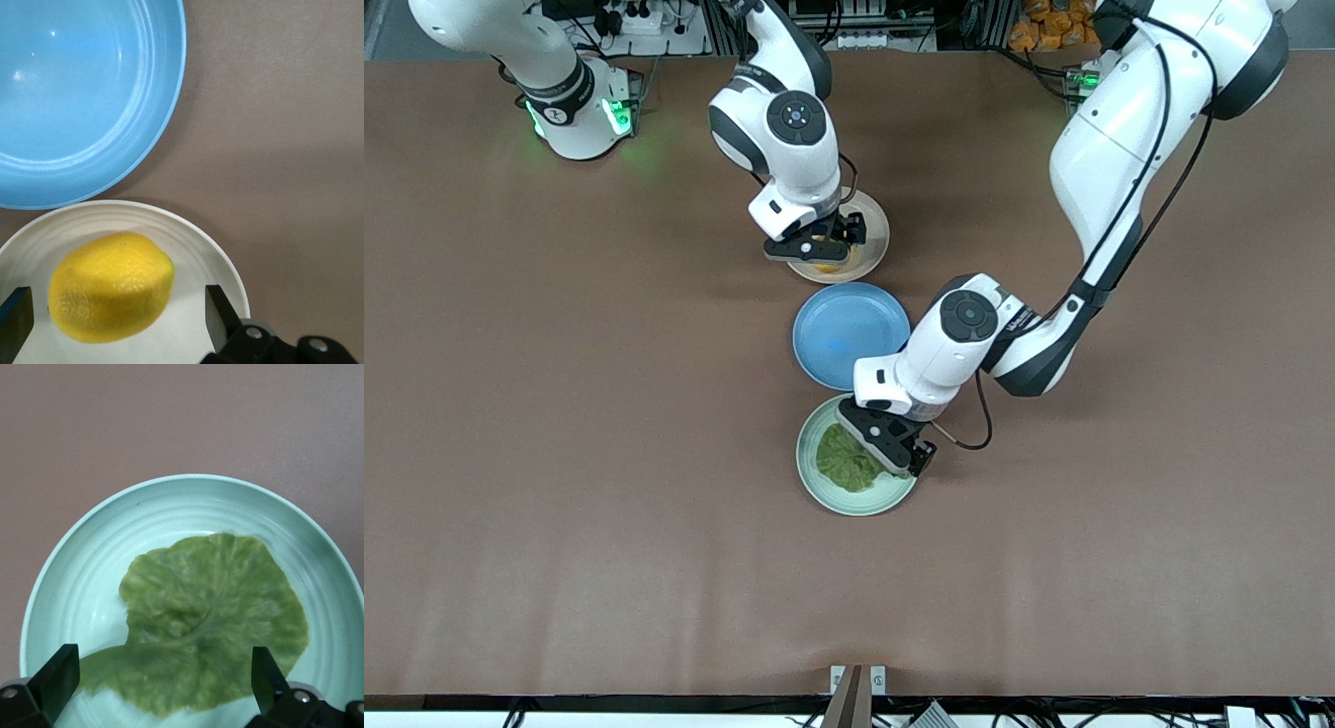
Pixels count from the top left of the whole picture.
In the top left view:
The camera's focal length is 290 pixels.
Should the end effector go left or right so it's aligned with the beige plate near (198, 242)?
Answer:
right
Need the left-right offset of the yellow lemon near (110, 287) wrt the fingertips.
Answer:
Should be 0.2 inches to the left.
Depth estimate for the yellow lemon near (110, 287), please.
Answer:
Roughly 6.6 inches.
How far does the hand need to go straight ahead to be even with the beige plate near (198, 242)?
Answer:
Approx. 1.6 inches.
